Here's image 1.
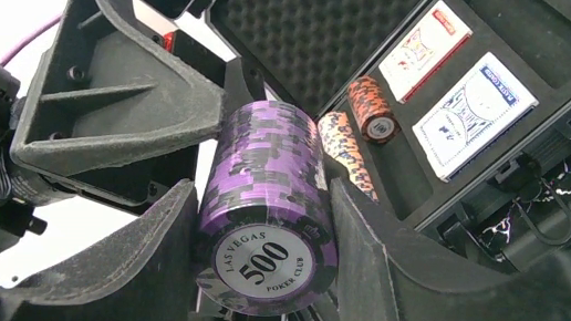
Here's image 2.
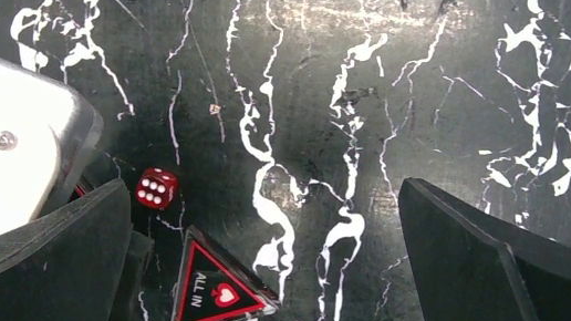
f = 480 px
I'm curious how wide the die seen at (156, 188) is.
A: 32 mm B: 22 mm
B: 22 mm
